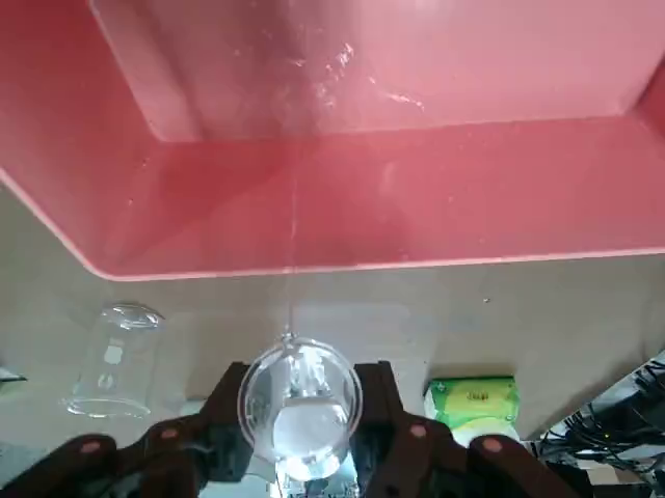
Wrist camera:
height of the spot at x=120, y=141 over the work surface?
It's 3.4 cm up.

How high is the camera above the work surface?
It's 21.5 cm up.

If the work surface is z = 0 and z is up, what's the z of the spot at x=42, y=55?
Its height is 5.0 cm.

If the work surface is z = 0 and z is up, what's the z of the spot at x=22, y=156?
It's 9.2 cm up.

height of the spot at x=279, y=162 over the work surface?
Its height is 2.5 cm.

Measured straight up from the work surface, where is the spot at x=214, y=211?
It's 6.1 cm up.

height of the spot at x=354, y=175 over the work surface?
It's 3.9 cm up.

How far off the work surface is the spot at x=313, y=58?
Its height is 0.0 cm.

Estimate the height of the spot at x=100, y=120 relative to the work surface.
Its height is 4.0 cm.

